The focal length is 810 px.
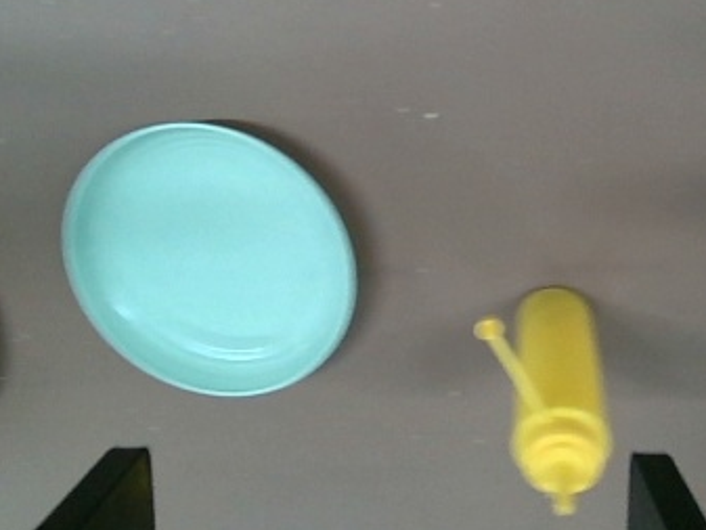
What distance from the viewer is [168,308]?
60.3cm

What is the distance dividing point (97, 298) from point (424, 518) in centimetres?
29.0

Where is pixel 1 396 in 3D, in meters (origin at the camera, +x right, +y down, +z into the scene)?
(-0.272, 0.101, 0.684)

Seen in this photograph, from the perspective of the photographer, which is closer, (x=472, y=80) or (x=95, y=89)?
(x=472, y=80)

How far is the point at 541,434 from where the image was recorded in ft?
1.330

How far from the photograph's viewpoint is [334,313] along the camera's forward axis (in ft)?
1.825

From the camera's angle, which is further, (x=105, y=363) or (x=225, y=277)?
(x=105, y=363)

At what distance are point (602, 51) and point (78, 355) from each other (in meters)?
0.444

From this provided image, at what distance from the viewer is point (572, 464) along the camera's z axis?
39.8 centimetres

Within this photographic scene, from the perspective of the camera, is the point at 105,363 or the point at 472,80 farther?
the point at 105,363

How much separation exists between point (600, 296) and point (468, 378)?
0.368ft

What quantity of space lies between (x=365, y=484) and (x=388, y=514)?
0.100 ft

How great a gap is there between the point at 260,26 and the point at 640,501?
1.389 feet

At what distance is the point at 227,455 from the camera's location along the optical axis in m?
0.655

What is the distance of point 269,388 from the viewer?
1.916 feet

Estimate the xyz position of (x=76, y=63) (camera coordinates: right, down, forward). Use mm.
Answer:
(-181, -133, 546)

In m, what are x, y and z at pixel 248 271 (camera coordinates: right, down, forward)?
(-0.070, 0.003, 0.574)

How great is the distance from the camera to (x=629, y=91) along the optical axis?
461 mm

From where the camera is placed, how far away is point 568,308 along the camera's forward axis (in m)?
0.500

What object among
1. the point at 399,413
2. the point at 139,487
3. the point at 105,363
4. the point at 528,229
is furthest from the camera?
the point at 105,363

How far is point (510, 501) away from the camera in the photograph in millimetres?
610

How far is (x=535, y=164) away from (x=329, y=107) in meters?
0.135

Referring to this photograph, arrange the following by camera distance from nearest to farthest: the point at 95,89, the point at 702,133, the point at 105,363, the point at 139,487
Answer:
the point at 139,487 < the point at 702,133 < the point at 95,89 < the point at 105,363
